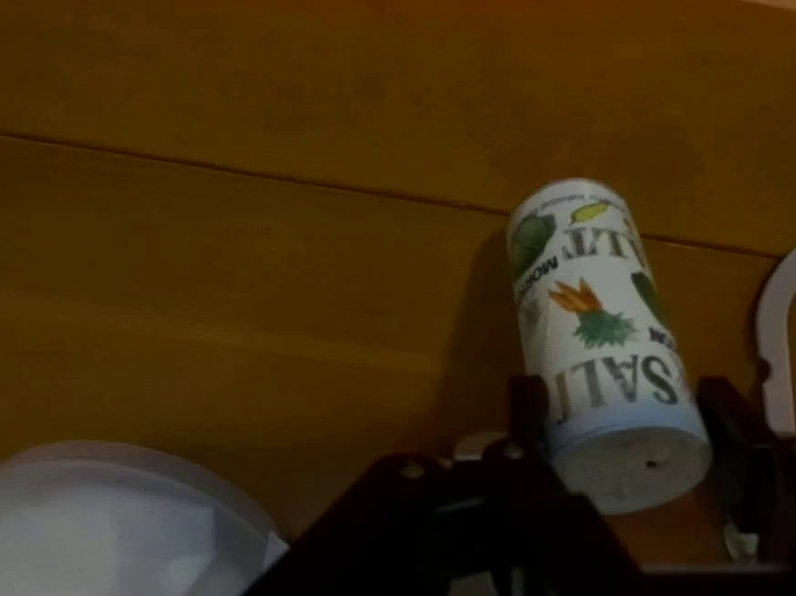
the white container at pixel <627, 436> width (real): 3.7 cm.
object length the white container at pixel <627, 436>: 9.8 cm.
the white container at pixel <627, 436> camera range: 14.9 cm.
